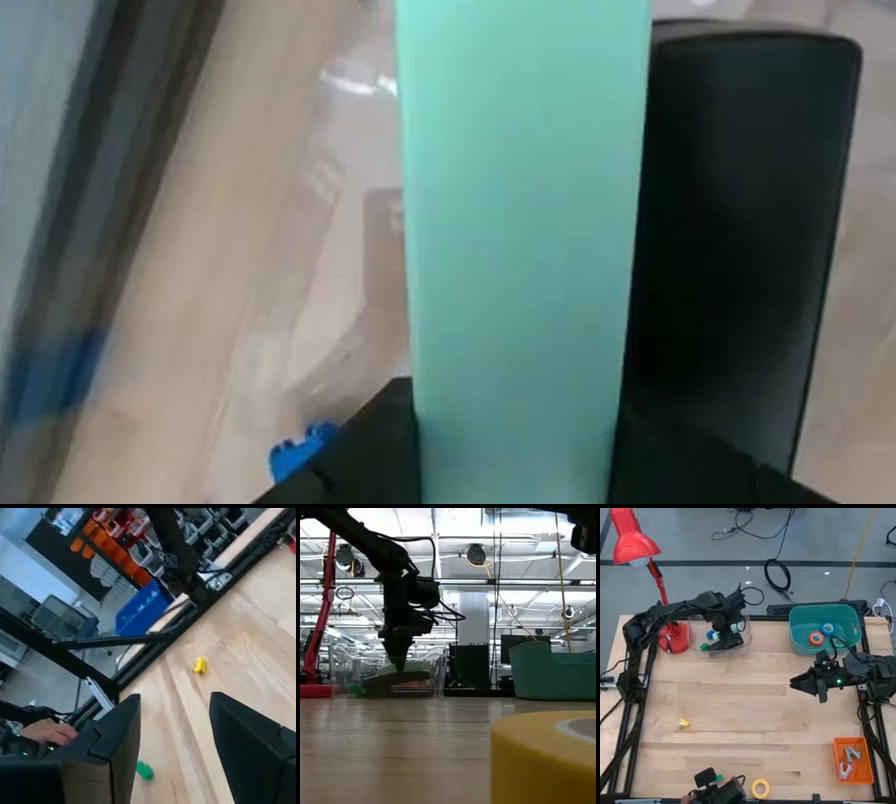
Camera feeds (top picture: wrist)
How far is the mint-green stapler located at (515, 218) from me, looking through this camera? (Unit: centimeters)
7.7 cm
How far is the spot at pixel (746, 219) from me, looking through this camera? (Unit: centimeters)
10.2 cm
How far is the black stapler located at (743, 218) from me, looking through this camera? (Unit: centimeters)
10.2 cm
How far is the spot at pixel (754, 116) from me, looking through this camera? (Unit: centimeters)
9.9 cm
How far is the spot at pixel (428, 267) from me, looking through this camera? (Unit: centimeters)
8.0 cm
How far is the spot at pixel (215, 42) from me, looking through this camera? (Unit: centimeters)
16.9 cm
